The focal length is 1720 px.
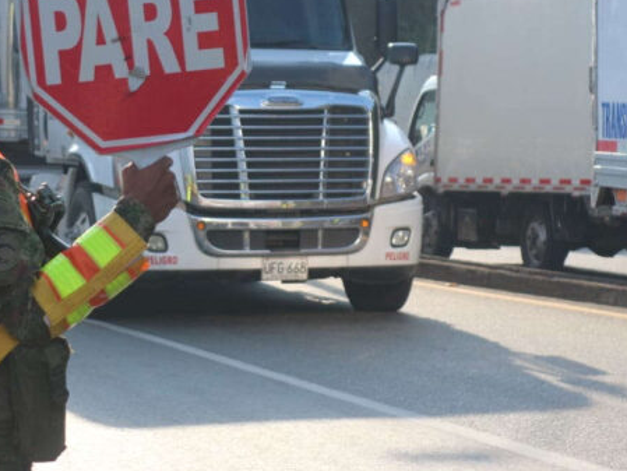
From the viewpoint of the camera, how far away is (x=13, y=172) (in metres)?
3.28

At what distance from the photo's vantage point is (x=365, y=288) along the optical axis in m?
14.0

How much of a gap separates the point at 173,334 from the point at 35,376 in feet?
29.9

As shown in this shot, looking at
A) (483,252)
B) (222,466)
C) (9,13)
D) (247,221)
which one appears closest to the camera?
(222,466)

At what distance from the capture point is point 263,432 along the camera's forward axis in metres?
8.42

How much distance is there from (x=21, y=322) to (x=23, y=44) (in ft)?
2.20

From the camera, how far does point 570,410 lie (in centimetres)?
917

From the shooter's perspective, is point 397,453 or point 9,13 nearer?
point 397,453

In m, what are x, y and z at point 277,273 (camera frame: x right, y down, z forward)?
(-0.27, 0.28, 12.80)

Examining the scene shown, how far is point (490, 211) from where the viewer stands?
68.5ft

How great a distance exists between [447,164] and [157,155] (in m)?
17.5

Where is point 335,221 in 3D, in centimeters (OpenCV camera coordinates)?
(17, -11, 1293)

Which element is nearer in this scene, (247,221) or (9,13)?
(247,221)

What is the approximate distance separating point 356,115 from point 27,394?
999cm

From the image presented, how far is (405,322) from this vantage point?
13.4 m

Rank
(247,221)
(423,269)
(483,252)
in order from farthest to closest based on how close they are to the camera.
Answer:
(483,252) → (423,269) → (247,221)

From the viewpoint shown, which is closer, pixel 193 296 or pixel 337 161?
pixel 337 161

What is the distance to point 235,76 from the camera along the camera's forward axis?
3.59 meters

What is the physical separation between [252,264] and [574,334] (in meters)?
2.44

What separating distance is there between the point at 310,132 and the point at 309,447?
17.5 ft

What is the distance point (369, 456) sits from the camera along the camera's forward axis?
7846 mm

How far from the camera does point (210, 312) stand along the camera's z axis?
14004 mm

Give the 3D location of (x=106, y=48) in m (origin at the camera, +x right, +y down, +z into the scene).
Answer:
(-0.43, -0.38, 3.52)
